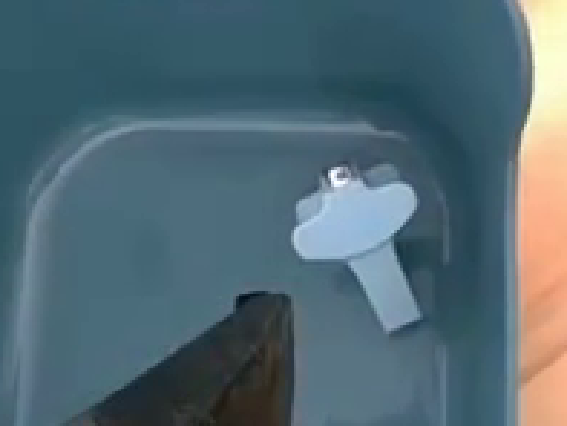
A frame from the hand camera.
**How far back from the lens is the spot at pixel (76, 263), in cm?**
Depth: 32.4 cm.

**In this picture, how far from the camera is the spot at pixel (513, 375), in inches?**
Close to 8.5 in.

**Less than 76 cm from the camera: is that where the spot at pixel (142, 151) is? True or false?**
True.

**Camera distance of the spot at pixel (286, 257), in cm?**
I'd estimate 31.0 cm.

